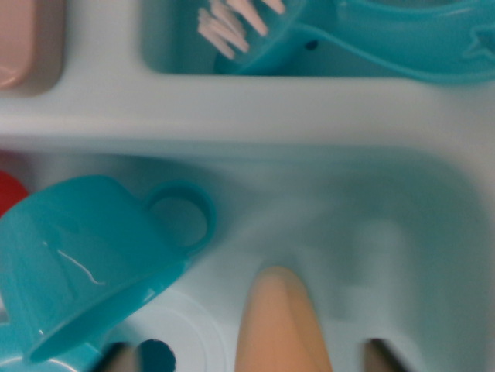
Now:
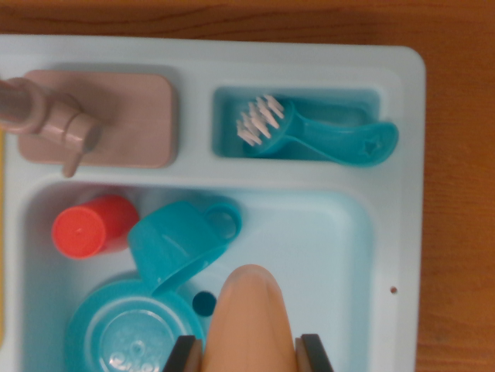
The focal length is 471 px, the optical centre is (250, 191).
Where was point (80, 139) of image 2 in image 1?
out of view
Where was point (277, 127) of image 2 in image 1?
[280, 11]
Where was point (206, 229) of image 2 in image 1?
[143, 227]
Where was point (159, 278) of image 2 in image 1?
[43, 328]
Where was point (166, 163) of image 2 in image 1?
[26, 76]
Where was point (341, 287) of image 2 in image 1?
[396, 331]
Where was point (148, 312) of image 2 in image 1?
out of view
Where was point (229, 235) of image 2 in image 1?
[192, 239]
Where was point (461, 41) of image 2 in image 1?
out of view
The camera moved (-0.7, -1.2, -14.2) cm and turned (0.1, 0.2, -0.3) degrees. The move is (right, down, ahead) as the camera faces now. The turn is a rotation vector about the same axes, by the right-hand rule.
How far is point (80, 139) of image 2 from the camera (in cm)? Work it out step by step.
Match in image 1: out of view, so can't triangulate
Depth ~ 21.6 cm
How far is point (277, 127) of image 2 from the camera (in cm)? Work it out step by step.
Match in image 1: (280, 11)
Lens distortion: small
Without the rotation = (280, 11) rotated by (-0.1, -0.2, 0.3) degrees = (279, 12)
Disparity in y = 12 - 127 = -115 px
Pixels from centre = 12 - 191 = -179 px
Depth = (focal length * move down - pixels from centre * move ahead) / disparity = (471 * (-1.2) - (-179) * (-14.2)) / (-115) = (-565.2 - 2541.8) / (-115) = -3107 / (-115) = 27.0 cm
